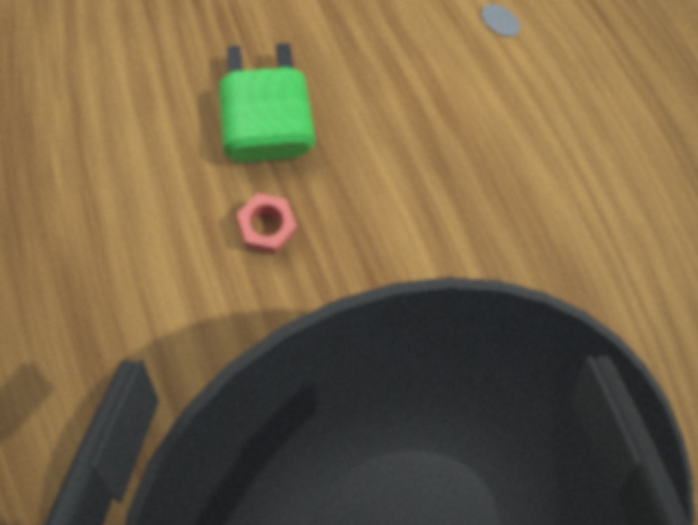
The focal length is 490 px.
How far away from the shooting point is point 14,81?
179 mm

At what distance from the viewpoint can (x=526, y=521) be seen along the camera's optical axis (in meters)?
0.17

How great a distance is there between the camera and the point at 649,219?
0.748ft

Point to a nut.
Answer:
(273, 210)

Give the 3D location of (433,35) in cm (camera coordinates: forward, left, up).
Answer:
(22.9, -4.3, 11.7)

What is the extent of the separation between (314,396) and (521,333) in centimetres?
6.9

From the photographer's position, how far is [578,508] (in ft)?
0.53

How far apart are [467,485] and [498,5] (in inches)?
9.80

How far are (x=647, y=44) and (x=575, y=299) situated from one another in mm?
211

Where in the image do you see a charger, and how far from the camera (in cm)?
[264,109], 17.8 cm

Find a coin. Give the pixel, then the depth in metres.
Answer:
[500, 20], 0.241 metres

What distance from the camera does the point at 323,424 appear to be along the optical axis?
15.8 cm

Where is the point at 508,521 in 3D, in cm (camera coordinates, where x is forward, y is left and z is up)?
(16.9, -6.3, -10.4)

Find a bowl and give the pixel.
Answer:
[398, 485]

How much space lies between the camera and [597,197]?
22.3 cm

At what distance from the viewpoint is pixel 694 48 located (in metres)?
0.29

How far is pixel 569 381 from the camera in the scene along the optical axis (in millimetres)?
155
